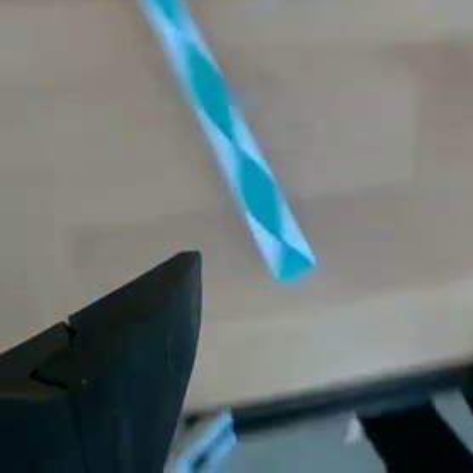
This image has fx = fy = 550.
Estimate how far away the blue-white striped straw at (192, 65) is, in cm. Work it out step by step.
Actual span ≈ 1.2 cm
Edges: (174, 74), (212, 56)
Apparent span = √((212 - 174)² + (74 - 56)²) = 42 px
Distance = focal length · actual span / apparent span = 550 · 1.2 / 42 = 15.7 cm
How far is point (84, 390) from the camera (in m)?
0.062
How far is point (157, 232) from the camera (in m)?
0.184
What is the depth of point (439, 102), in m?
0.181
